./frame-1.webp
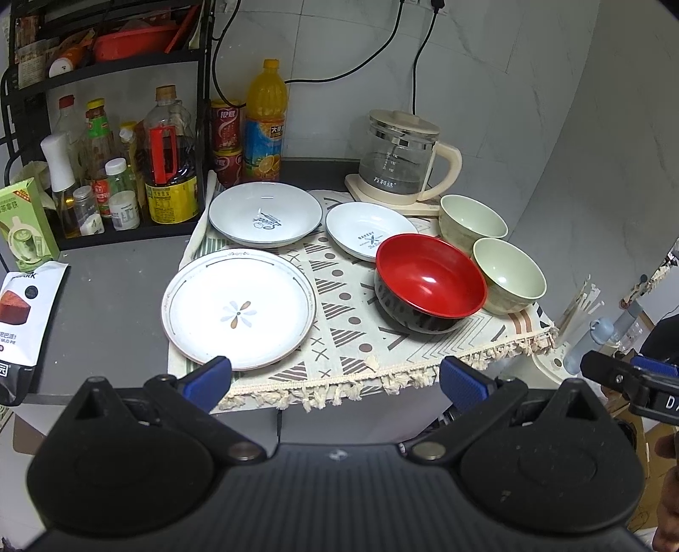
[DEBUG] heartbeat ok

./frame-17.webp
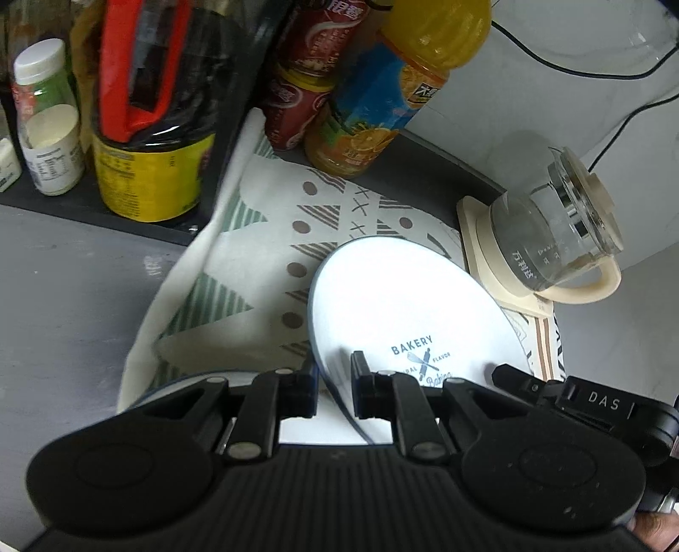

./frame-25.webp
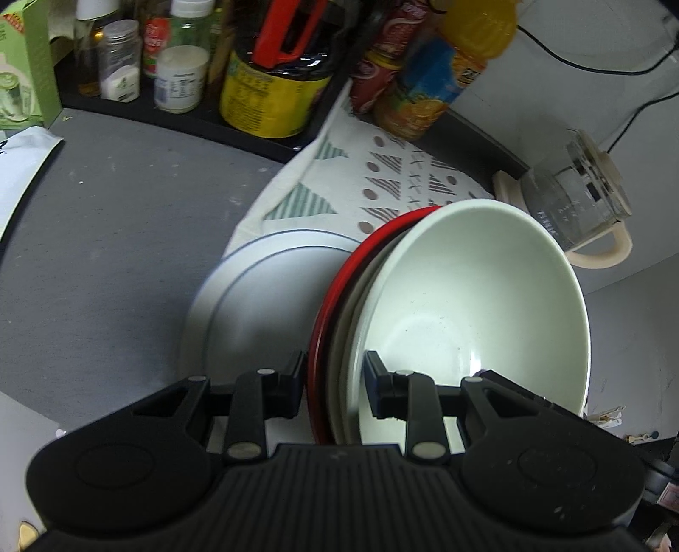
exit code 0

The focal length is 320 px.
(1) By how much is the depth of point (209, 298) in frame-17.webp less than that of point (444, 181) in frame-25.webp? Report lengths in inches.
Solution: 7.2 inches
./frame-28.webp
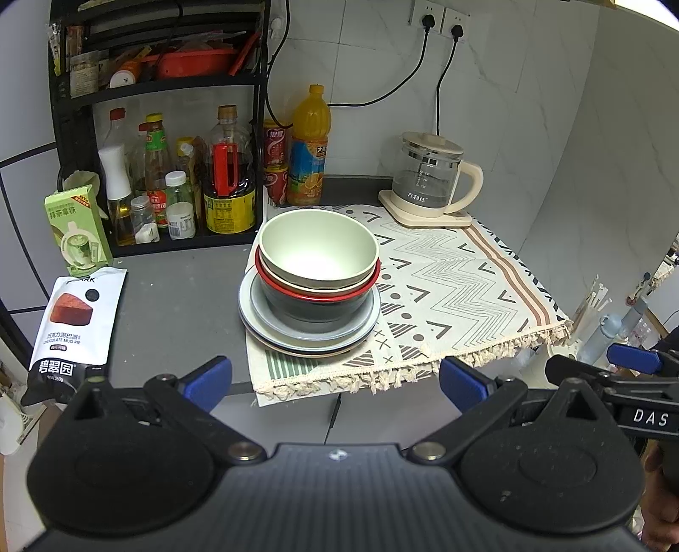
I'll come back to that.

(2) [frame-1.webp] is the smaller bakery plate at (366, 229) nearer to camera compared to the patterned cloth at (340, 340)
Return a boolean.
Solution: false
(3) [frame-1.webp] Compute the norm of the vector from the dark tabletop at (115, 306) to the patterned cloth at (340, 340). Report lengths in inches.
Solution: 13.3 inches
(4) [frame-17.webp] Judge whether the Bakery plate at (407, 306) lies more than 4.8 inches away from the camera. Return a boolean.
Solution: true
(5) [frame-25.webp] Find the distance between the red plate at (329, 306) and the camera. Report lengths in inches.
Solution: 5.2 inches
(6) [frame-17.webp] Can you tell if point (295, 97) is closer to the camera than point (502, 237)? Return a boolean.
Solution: true
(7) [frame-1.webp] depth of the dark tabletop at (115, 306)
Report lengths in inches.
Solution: 15.3 inches
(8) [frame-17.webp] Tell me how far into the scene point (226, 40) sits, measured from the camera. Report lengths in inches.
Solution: 4.8 inches
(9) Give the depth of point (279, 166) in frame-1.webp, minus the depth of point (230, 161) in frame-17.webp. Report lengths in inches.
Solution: 16.7 inches
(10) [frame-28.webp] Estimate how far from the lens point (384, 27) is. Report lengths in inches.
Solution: 21.8 inches
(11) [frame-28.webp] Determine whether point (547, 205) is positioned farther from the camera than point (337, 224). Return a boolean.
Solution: true
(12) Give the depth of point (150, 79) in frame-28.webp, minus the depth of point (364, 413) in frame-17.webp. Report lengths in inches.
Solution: 10.5 inches
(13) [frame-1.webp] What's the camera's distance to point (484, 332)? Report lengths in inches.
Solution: 18.7 inches
